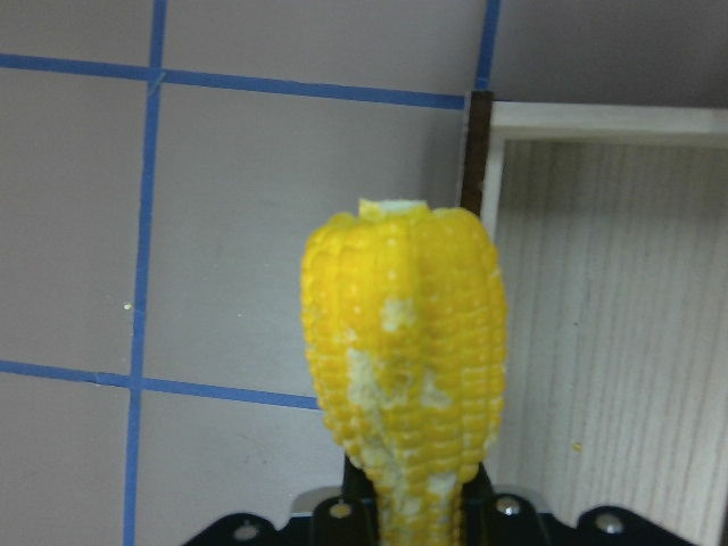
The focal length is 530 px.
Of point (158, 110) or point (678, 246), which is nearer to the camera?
point (678, 246)

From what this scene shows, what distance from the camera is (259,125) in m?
0.396

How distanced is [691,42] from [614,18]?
0.185 ft

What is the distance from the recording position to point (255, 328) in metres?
0.416

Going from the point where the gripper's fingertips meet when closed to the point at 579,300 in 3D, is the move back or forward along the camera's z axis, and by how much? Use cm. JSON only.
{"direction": "forward", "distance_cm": 19.3}

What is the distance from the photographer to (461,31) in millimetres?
379

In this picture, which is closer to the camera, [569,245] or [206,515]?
[569,245]

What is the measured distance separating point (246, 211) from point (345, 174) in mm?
81

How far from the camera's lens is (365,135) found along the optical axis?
39.2 centimetres

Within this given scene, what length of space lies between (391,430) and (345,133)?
12.29 inches

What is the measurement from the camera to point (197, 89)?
0.395m

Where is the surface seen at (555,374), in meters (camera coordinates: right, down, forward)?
(0.128, 0.068, 0.358)

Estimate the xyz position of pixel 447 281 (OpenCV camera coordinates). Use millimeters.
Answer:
(17, 1, 114)

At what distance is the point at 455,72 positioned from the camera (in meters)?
0.383

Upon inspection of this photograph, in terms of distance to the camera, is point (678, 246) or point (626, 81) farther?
point (626, 81)

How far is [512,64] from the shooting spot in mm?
380

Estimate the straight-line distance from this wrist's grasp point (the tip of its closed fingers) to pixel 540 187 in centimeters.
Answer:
23.8

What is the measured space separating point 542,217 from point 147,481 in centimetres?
37.6

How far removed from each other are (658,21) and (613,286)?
19.2 centimetres

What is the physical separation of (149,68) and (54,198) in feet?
0.415

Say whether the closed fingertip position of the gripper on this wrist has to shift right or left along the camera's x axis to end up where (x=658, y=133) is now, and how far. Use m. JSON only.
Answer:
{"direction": "right", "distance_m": 0.112}

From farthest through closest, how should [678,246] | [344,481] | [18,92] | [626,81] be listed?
[18,92], [626,81], [678,246], [344,481]

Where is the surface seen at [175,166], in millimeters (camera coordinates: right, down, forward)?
(-146, -83, 403)

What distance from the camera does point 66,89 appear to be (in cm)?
40.1

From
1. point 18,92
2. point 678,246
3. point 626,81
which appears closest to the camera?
point 678,246

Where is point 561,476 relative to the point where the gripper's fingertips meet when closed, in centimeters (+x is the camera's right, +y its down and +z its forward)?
(12.1, 8.1, 20.2)

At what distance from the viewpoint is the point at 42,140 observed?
40.7cm
